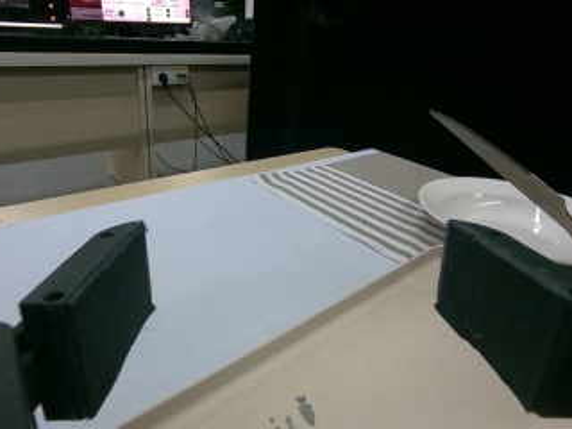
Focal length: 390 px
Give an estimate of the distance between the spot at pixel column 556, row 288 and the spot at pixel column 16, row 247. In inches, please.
Around 15.9 inches
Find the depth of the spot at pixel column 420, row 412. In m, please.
Around 0.237 meters
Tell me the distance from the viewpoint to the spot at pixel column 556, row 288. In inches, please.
Around 2.9 inches
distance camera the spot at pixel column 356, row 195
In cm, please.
Around 54.2 centimeters
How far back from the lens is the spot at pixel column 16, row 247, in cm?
Around 34.4 centimeters
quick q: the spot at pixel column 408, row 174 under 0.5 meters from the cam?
No
